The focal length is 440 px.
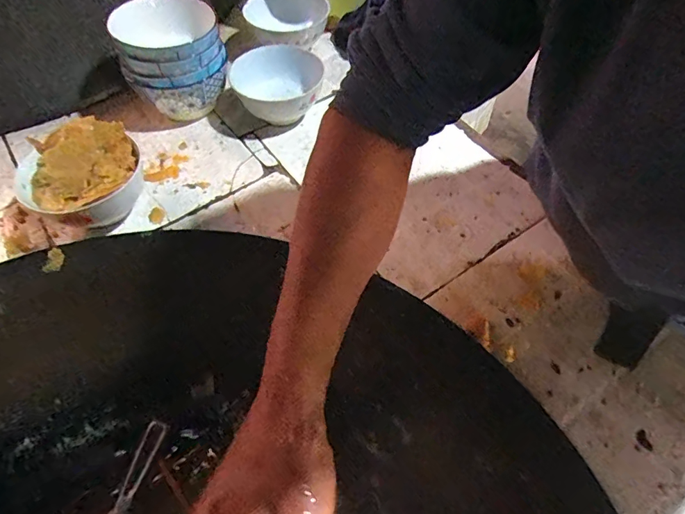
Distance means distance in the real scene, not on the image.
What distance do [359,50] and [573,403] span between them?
1.135 feet

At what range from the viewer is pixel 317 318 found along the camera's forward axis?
281 mm

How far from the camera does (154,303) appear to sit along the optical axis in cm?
50.4

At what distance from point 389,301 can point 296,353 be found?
0.206 metres

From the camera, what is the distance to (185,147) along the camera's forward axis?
22.77 inches

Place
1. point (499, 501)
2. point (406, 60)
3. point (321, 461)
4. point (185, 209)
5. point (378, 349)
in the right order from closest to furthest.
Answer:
point (321, 461) < point (406, 60) < point (499, 501) < point (378, 349) < point (185, 209)

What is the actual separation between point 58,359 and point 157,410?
0.119 metres

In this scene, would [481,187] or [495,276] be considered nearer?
[495,276]

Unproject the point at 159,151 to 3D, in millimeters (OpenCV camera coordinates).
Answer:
(-238, -137, 572)

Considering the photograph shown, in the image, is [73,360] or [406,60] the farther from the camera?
[73,360]

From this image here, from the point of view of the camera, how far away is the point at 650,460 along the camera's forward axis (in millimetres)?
366

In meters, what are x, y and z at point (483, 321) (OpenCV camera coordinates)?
(0.140, 0.064, 0.436)

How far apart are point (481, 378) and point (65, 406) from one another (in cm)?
44.4

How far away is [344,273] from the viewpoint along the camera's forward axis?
0.994 ft

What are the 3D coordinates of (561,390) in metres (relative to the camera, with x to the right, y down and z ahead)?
(0.197, 0.120, 0.395)

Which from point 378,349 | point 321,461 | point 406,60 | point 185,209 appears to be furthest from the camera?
point 185,209

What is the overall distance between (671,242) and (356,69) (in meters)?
0.230

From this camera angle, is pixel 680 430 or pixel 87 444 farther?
pixel 87 444

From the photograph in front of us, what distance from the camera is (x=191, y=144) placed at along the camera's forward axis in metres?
0.581

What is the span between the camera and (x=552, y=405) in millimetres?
388

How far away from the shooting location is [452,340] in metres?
0.436

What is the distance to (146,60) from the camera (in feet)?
1.676

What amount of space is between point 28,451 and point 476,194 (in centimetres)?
57.7
